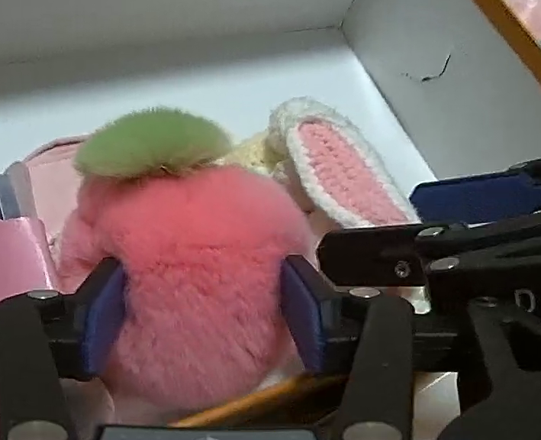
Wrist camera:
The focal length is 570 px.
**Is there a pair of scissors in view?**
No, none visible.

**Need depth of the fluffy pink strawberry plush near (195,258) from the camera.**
14.4 centimeters

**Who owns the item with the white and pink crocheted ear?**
I can't tell from the photo who owns it.

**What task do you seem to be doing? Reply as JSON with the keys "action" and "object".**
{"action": "picking up or putting down", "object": "fluffy pink plush with a green top"}

